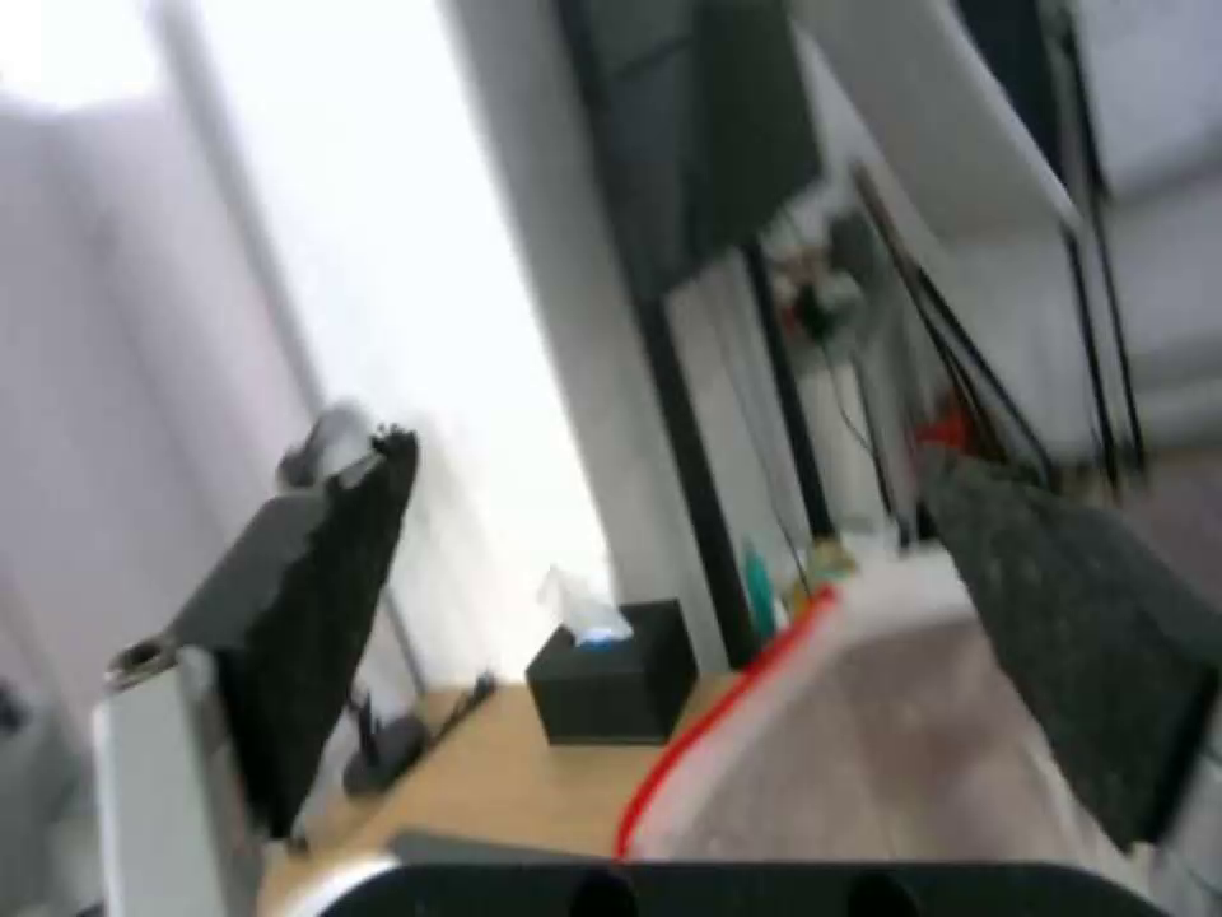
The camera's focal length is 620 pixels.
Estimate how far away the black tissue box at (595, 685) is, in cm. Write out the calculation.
Real size ≈ 23.0 cm
Edge pixels: (534, 702), (694, 659)
Apparent size = √((694 - 534)² + (702 - 659)²) = 166 px
Distance = focal length · real size / apparent size = 620 · 23.0 / 166 = 85.9 cm
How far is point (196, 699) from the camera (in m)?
0.068
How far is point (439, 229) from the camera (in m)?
0.917
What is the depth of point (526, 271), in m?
0.840
